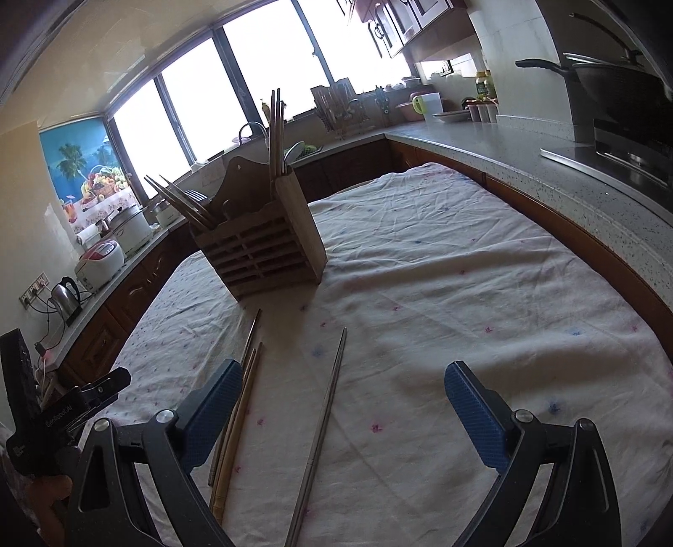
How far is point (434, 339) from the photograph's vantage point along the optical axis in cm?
19.8

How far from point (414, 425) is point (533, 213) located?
0.33 meters

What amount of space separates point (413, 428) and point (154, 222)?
7.815 feet

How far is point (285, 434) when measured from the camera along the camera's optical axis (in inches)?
6.81

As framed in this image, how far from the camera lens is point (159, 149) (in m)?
1.63

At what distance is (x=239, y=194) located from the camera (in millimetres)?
319

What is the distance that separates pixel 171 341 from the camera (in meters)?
0.34

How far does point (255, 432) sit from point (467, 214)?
368 millimetres

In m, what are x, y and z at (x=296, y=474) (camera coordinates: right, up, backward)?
(-0.031, -0.129, -0.144)

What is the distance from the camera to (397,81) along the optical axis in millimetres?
1439

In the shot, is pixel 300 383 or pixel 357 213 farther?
pixel 357 213

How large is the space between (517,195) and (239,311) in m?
0.44

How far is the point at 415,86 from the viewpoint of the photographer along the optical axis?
137.5 cm

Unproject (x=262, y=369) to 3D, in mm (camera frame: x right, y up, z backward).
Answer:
(-77, -78, -236)

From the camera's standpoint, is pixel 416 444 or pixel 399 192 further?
pixel 399 192

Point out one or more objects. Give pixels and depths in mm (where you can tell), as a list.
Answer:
- wooden chopstick [236,425]: 186 mm
- metal chopstick [324,417]: 176 mm
- slatted wooden utensil holder [261,248]: 302 mm
- wok [610,80]

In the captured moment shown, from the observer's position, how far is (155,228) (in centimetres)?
155.9
